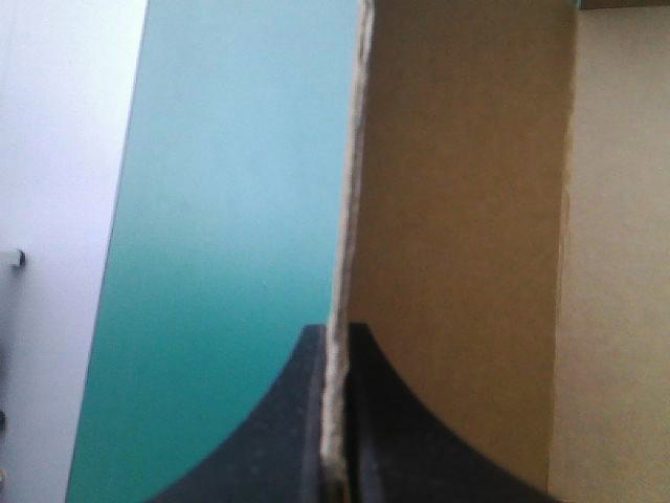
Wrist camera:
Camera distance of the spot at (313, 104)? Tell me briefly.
The range from the camera to the spot at (313, 104) is 39.4 centimeters.
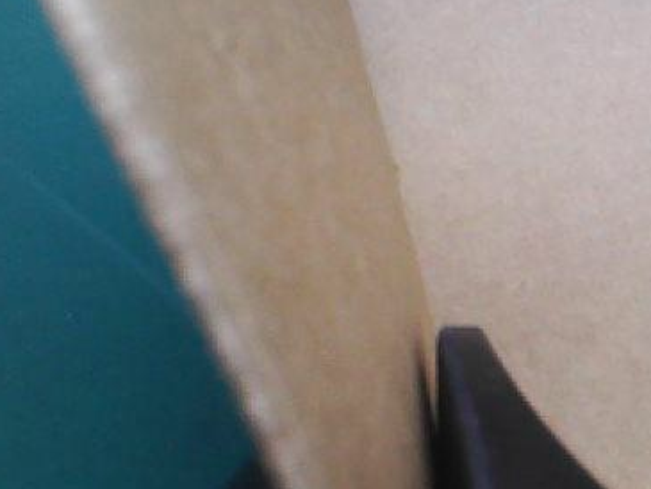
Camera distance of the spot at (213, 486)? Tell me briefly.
The range from the camera to the spot at (213, 486) is 20.9 centimeters.
